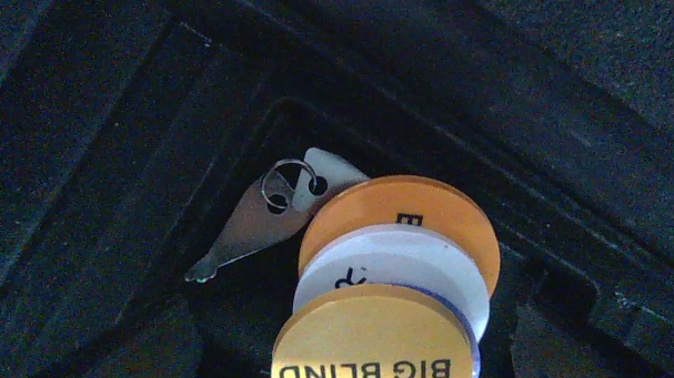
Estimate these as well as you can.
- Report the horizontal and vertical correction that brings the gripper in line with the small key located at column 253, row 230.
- Left 2.6 cm, up 0.8 cm
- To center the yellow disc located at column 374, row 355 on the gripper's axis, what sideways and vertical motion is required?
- Right 0.5 cm, down 0.8 cm
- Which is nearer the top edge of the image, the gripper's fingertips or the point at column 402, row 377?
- The gripper's fingertips
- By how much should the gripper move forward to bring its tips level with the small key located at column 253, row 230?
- 2.1 cm
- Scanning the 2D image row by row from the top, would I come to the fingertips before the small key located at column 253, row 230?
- No
